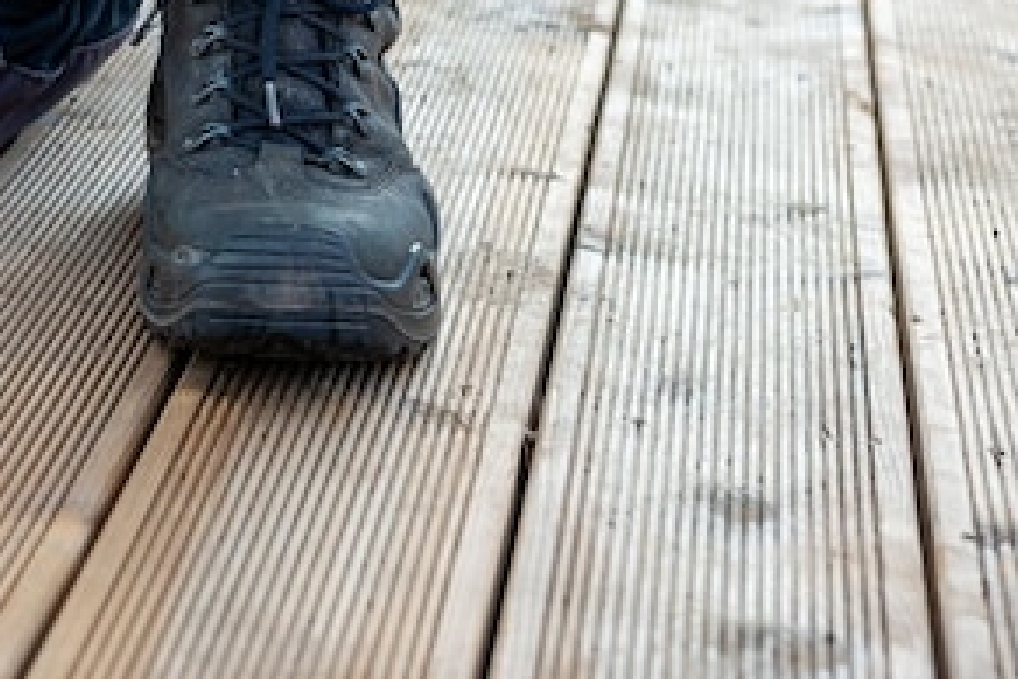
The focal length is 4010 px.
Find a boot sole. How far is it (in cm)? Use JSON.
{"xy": [288, 299], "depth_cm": 146.7}
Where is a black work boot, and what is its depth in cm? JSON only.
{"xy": [281, 169], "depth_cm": 152.7}
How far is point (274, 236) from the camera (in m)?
1.491
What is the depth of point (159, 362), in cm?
149.0
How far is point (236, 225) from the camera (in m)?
1.495
